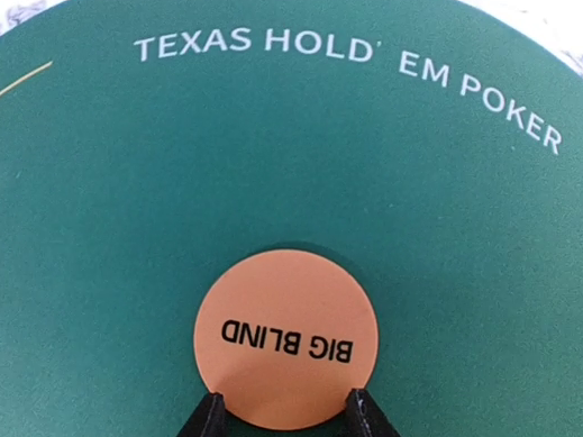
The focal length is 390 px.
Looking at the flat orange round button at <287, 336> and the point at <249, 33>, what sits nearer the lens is the flat orange round button at <287, 336>.
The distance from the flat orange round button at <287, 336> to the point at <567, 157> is 12.3 centimeters.
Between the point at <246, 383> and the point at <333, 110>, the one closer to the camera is the point at <246, 383>.
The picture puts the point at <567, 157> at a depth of 12.2 centimeters.
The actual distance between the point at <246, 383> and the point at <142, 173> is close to 6.8 centimeters.
